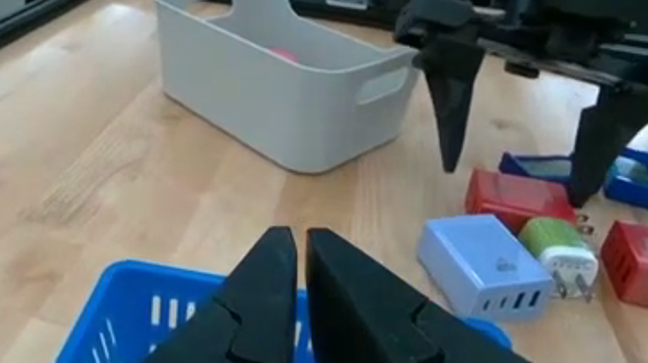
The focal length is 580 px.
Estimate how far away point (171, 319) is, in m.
0.242
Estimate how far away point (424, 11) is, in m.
0.335
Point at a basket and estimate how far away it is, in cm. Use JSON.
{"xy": [289, 84], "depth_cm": 37.9}
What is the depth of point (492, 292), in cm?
29.1
